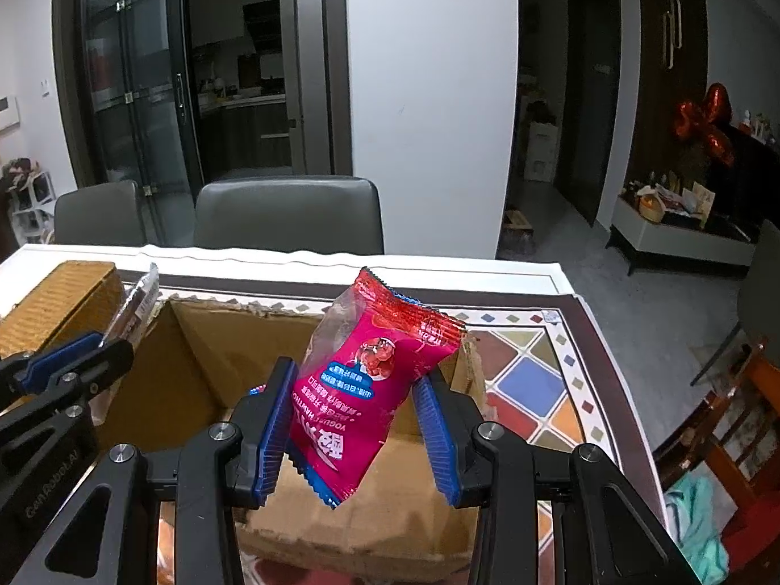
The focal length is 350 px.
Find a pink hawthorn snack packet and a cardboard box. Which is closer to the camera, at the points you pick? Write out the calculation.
Pink hawthorn snack packet: at (367, 379), depth ~ 9.7 cm
Cardboard box: at (203, 362), depth ~ 28.2 cm
Comparison: 9.7 < 28.2
Closer to the camera: pink hawthorn snack packet
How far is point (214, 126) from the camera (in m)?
3.074
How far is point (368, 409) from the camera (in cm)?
9.8
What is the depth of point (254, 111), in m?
3.051
